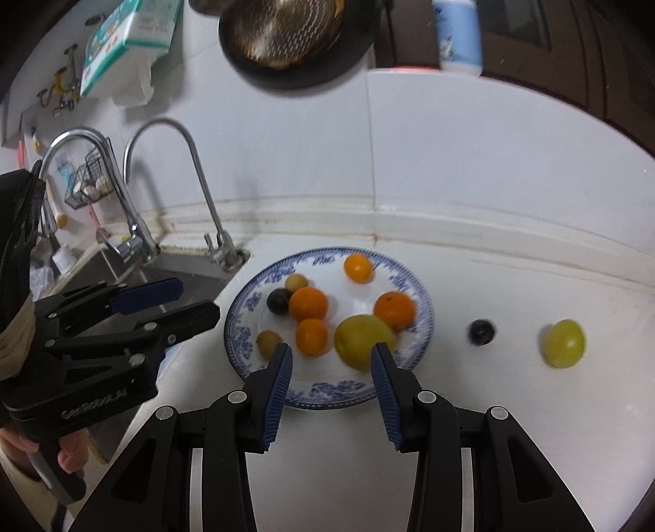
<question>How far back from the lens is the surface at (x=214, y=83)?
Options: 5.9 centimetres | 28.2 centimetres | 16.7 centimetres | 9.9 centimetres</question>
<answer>28.2 centimetres</answer>
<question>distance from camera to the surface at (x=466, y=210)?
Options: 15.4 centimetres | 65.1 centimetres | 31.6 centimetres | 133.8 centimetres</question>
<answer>31.6 centimetres</answer>
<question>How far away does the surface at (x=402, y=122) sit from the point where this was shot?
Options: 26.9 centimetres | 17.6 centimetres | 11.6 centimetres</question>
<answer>26.9 centimetres</answer>
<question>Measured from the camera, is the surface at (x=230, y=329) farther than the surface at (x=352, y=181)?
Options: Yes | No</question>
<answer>No</answer>
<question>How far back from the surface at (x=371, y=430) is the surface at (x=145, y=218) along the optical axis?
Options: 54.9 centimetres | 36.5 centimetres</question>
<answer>36.5 centimetres</answer>
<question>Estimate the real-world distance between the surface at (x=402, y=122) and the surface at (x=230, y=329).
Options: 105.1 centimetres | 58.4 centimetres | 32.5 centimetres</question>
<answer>32.5 centimetres</answer>
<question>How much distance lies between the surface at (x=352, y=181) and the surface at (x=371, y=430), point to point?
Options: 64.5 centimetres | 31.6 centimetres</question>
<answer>31.6 centimetres</answer>
